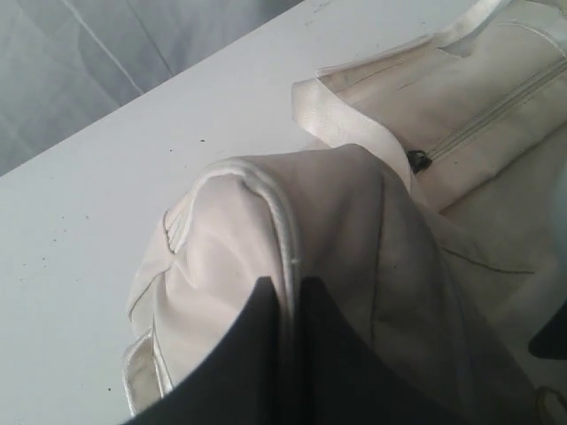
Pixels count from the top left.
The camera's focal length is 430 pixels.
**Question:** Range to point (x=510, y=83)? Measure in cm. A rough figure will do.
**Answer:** Roughly 32 centimeters

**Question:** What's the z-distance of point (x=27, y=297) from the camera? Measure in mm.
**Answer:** Roughly 383 millimeters

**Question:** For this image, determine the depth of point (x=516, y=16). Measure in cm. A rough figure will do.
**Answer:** Roughly 34 centimeters

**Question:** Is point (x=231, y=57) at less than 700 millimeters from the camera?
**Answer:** Yes

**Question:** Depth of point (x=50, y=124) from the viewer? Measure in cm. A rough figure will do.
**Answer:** Roughly 56 centimeters

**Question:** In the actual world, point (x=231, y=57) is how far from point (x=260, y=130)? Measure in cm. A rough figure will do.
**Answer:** Roughly 13 centimeters

